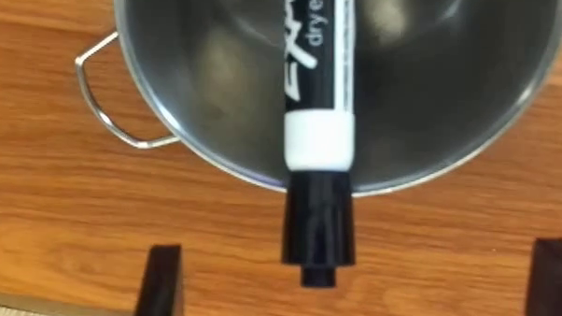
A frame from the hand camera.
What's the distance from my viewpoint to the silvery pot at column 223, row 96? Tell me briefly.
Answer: Maybe 195 millimeters.
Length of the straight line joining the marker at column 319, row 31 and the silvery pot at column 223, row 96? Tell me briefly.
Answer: Close to 50 millimeters.
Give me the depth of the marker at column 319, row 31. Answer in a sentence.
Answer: It's about 152 millimeters away.
